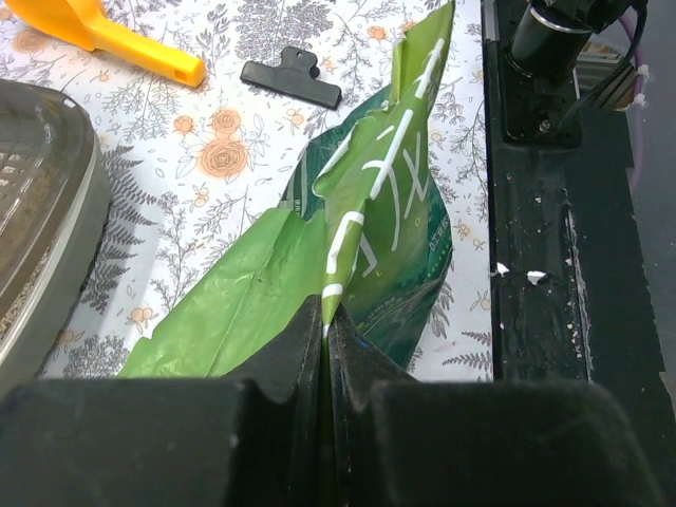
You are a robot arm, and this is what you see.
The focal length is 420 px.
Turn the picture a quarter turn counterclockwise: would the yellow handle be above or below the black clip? below
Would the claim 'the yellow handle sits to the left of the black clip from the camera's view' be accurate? yes
